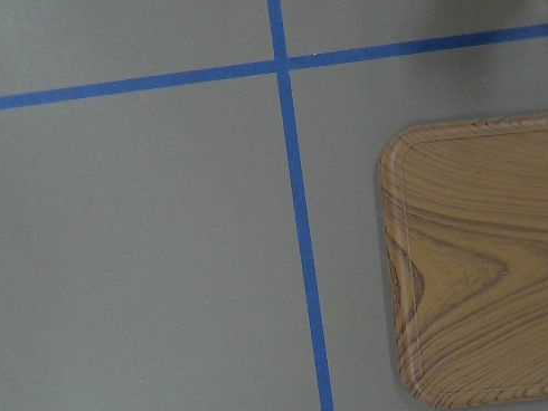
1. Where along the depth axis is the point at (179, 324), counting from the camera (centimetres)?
Approximately 40.8 centimetres.
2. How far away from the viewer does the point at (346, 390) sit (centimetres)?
Approximately 40.3 centimetres.
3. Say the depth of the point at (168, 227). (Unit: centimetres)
Approximately 41.1 centimetres.
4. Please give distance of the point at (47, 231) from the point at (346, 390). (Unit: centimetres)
Approximately 26.7 centimetres.
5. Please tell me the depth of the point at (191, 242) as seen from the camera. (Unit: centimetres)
Approximately 41.0 centimetres.
